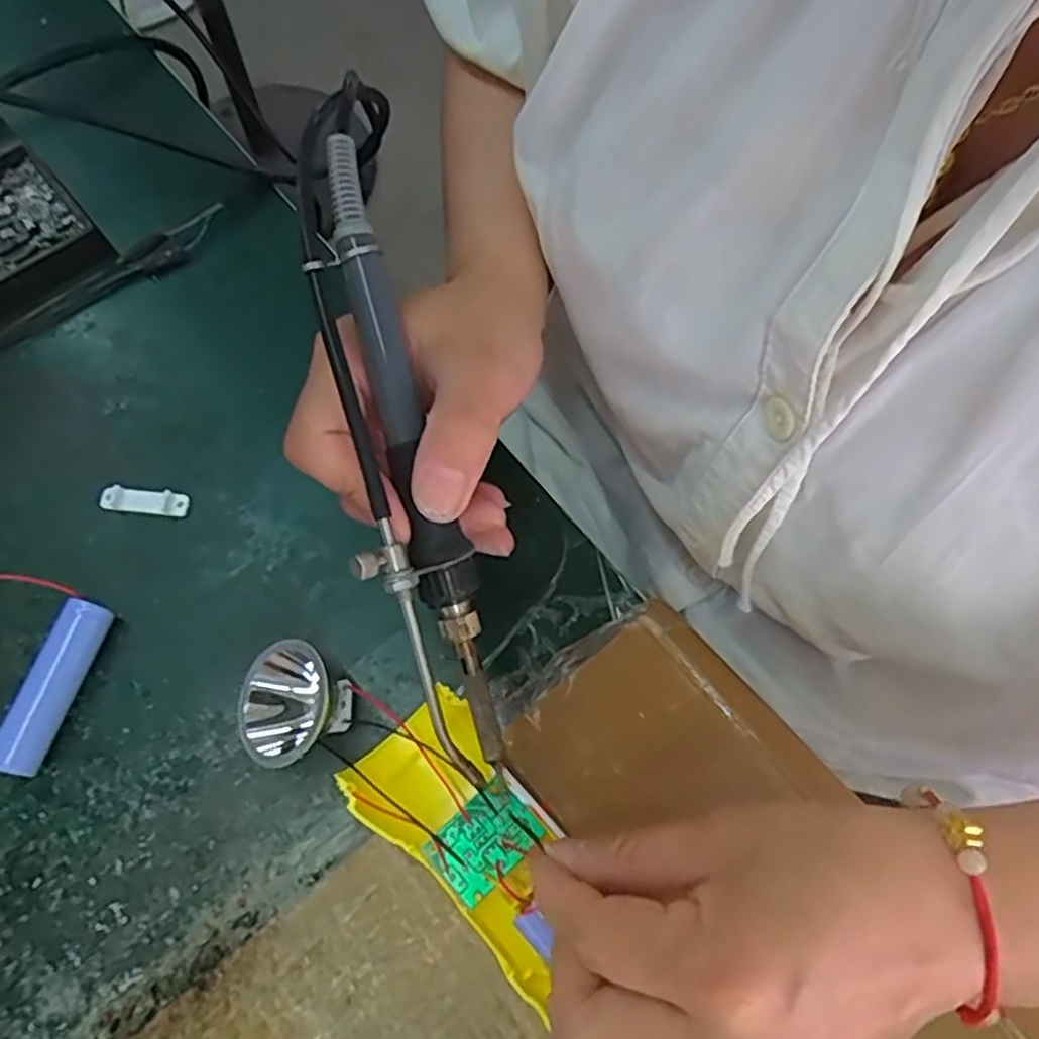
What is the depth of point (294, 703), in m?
0.264
